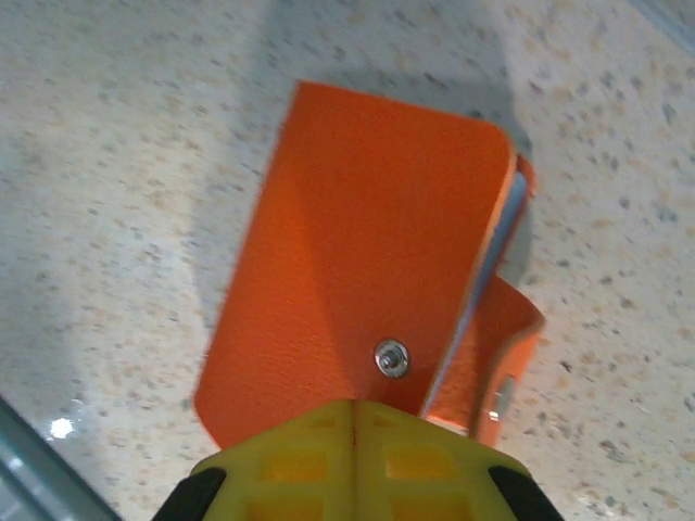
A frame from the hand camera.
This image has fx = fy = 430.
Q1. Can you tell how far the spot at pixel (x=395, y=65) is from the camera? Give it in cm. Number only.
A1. 12.0

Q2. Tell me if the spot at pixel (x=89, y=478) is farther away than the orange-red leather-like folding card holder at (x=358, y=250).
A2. yes

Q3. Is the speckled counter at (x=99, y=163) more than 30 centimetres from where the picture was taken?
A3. no

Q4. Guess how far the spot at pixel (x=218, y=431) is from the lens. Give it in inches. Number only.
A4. 4.9

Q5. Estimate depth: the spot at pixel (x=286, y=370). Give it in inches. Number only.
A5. 4.3

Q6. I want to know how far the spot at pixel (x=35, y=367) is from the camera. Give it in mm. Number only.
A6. 197

